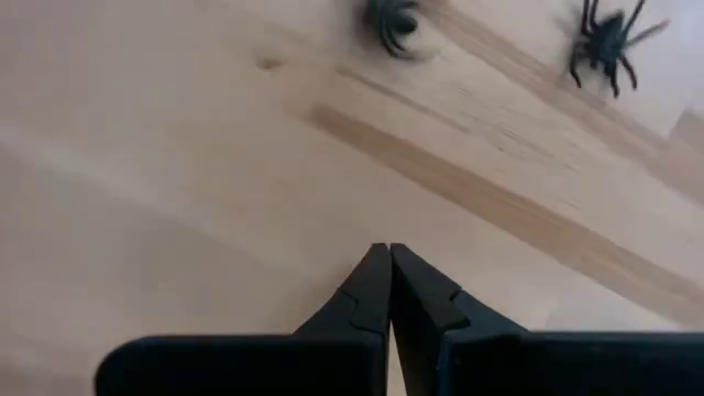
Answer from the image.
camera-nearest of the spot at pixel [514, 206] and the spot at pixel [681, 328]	The spot at pixel [514, 206]
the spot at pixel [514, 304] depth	13 centimeters
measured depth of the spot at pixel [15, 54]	9 centimeters
